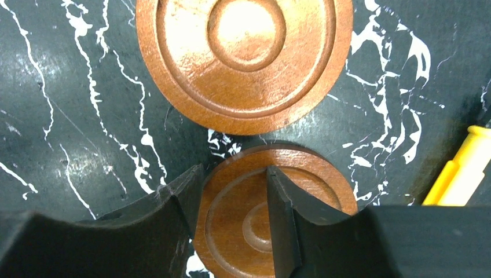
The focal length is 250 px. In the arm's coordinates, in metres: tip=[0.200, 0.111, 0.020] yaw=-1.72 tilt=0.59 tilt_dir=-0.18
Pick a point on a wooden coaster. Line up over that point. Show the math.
Wooden coaster: pixel (244, 57)
Where the gripper would land: (232, 171)
Error right in the image ~ 0.006 m
Error up in the image ~ 0.065 m
Image right, in the arm's axes = (cos(yaw), sin(yaw)) = (cos(-1.72), sin(-1.72)) = (-0.149, -0.989)
Image up, in the arm's axes = (-sin(yaw), cos(yaw)) = (0.989, -0.149)
Move = error right * image right + error up * image up = 0.006 * (-0.149, -0.989) + 0.065 * (0.989, -0.149) = (0.063, -0.016) m
Goal = tip + move = (0.200, 0.111) + (0.063, -0.016) = (0.263, 0.095) m
Length of the move = sqrt(0.063**2 + (-0.016)**2) = 0.065 m
Lined up before moving (within 0.02 m)? 0.065 >= 0.02, so no
